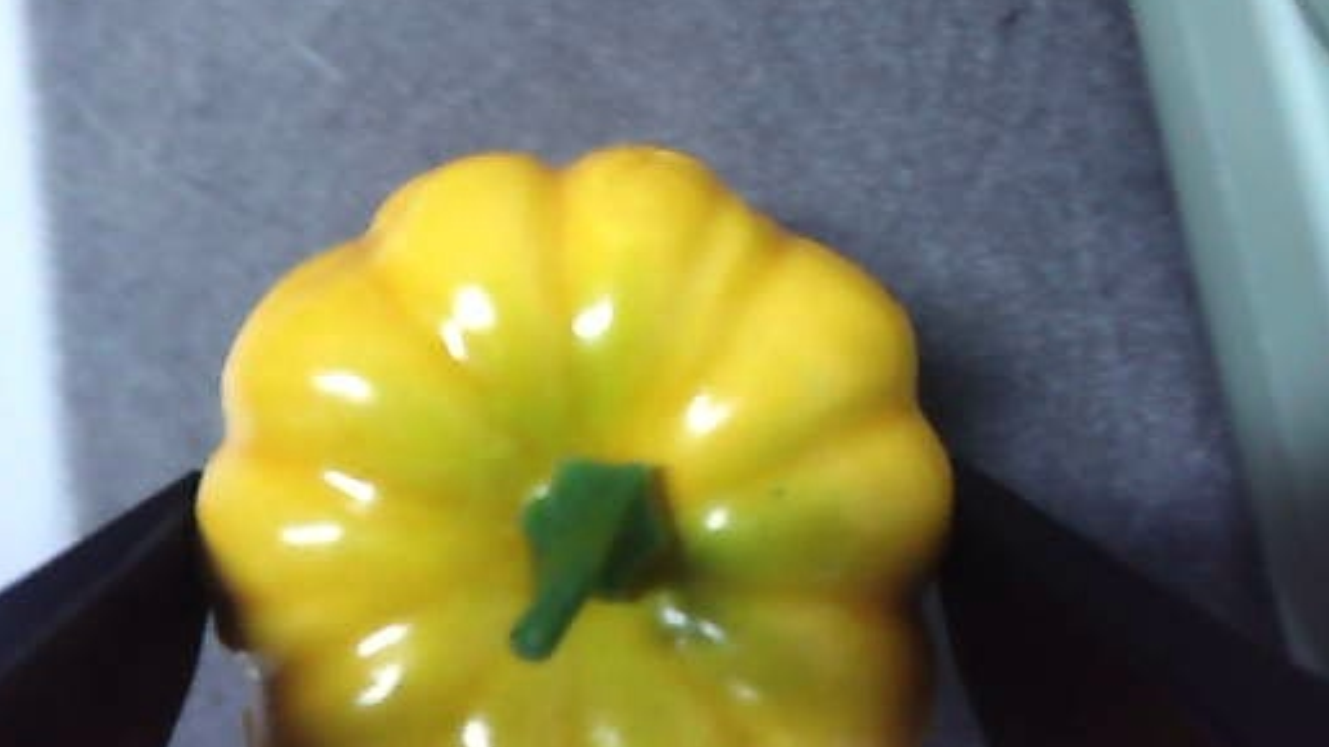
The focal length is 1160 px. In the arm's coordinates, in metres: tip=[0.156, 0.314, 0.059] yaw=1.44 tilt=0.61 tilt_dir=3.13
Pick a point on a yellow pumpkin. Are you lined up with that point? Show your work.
Yellow pumpkin: at (578, 493)
Where the gripper would land if lowered vertically: (580, 507)
Offset right in the image ~ 0.002 m
Offset up in the image ~ 0.001 m
Image right, in the arm's axes = (cos(yaw), sin(yaw)) = (cos(1.44), sin(1.44)) = (0.130, 0.991)
Image up, in the arm's axes = (-sin(yaw), cos(yaw)) = (-0.991, 0.130)
Move = offset right * image right + offset up * image up = 0.002 * (0.130, 0.991) + 0.001 * (-0.991, 0.130) = (-0.001, 0.002) m
Target = tip + move = (0.156, 0.314) + (-0.001, 0.002) = (0.155, 0.316) m
Distance to move = sqrt((-0.001)**2 + 0.002**2) = 0.002 m
Lined up (within 0.02 m)? 0.002 < 0.02, so yes
